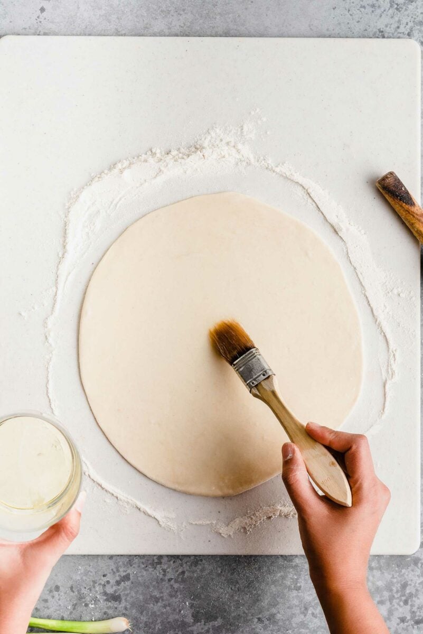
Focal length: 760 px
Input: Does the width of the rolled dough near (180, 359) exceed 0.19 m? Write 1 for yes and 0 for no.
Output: 1
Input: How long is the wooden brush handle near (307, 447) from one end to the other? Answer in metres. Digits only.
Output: 0.138
